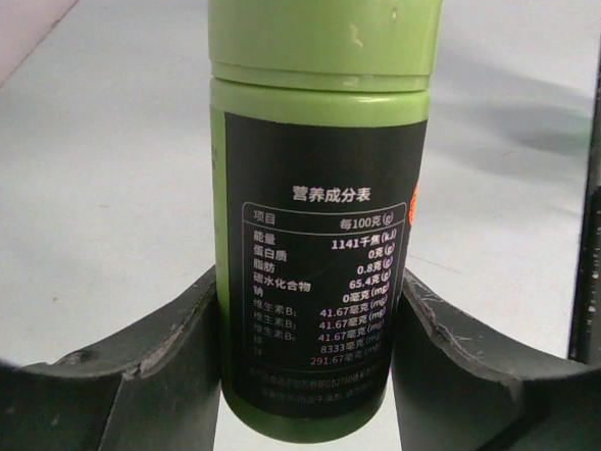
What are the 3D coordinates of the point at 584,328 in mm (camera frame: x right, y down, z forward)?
(242, 87, 363)

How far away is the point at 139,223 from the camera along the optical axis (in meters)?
0.458

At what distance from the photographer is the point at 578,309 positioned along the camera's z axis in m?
0.373

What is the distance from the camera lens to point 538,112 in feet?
1.548

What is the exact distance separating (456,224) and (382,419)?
19.2cm

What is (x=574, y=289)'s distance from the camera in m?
0.382

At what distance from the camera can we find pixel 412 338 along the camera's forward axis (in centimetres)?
10.4

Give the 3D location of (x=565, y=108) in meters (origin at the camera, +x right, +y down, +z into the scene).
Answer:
(0.294, -0.130, 0.470)

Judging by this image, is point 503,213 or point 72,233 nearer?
point 503,213

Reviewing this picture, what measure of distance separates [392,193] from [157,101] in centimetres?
50.7

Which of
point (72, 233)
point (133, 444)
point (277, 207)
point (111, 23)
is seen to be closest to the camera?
point (133, 444)

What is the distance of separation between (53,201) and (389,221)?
1.592ft

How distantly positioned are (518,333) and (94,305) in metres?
0.386

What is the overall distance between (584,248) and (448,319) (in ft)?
1.261

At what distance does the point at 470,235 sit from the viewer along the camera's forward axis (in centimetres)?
41.4

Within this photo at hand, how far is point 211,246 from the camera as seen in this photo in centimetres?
43.7

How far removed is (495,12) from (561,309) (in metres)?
0.390

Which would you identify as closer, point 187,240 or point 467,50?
point 187,240

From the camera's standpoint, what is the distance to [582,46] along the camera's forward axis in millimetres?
509

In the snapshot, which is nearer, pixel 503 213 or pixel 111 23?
pixel 503 213

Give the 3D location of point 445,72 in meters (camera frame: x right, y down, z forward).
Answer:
(0.172, -0.181, 0.511)

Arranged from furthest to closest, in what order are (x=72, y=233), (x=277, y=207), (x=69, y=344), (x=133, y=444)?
(x=72, y=233), (x=69, y=344), (x=277, y=207), (x=133, y=444)

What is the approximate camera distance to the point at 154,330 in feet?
0.294
